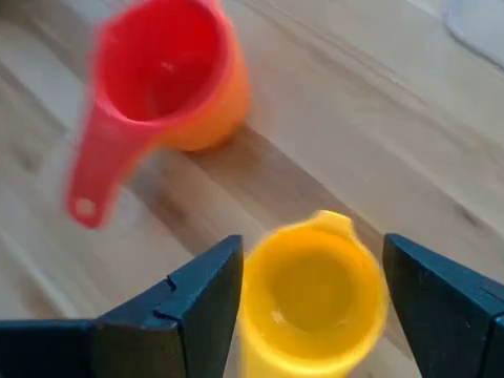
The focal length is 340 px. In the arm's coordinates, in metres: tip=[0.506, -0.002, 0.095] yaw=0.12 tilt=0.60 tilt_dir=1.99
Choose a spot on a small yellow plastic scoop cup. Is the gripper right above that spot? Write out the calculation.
Small yellow plastic scoop cup: at (309, 296)
Spot straight below the gripper: (333, 254)
Offset right in the image ≈ -0.016 m
Offset up in the image ≈ -0.023 m
Image right, in the arm's axes = (cos(yaw), sin(yaw)) = (cos(0.12), sin(0.12)) = (0.993, 0.120)
Image up, in the arm's axes = (-sin(yaw), cos(yaw)) = (-0.120, 0.993)
Move = offset right * image right + offset up * image up = -0.016 * (0.993, 0.120) + (-0.023) * (-0.120, 0.993) = (-0.013, -0.025) m
New position = tip + move = (0.506, -0.002) + (-0.013, -0.025) = (0.493, -0.027) m
Length of the move = sqrt((-0.013)^2 + (-0.025)^2) = 0.028 m
Lined up (within 0.02 m)? 0.028 >= 0.02, so no
